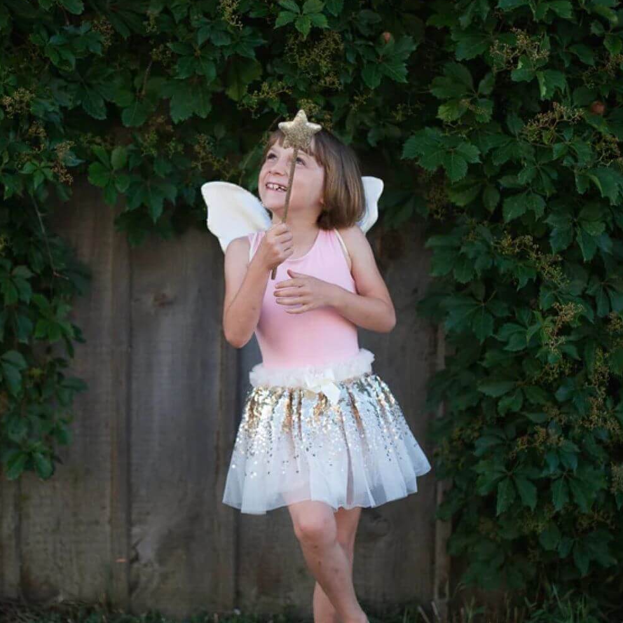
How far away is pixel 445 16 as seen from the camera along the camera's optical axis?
2901mm

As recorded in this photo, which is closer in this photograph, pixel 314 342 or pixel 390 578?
pixel 314 342

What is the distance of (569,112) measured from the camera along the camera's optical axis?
9.28ft

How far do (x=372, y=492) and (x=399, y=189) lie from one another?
37.3 inches

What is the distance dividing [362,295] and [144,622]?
131 centimetres

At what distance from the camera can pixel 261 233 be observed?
8.85 feet

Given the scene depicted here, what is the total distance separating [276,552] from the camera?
333cm

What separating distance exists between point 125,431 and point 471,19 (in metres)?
1.61

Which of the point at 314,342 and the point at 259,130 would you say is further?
the point at 259,130

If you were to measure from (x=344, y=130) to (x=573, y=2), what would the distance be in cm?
70

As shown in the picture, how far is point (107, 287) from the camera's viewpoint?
3.26m

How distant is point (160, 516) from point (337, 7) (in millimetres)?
1638

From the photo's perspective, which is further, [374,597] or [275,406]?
[374,597]

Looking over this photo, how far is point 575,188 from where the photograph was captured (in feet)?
9.61

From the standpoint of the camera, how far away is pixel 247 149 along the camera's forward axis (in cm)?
313

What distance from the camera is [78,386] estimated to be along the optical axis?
3192mm

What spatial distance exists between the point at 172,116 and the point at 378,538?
1.44 metres

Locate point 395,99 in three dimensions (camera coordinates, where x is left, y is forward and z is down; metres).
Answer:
(-0.24, 3.06, -0.61)

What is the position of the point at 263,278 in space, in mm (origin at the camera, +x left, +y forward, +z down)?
(111, 2439, -77)

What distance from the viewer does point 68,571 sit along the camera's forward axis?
11.0ft

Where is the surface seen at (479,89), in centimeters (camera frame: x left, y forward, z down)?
(-46, 288, -60)
